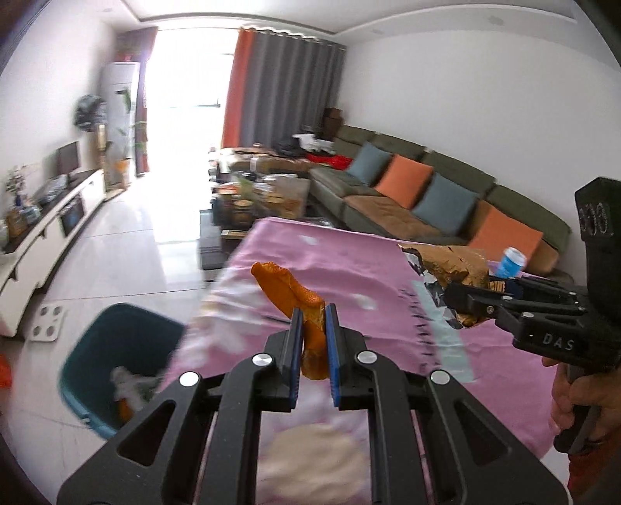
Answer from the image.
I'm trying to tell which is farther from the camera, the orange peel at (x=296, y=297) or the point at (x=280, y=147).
the point at (x=280, y=147)
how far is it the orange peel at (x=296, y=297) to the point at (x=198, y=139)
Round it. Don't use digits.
four hundred six centimetres
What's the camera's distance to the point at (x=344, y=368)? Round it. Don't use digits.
seven centimetres
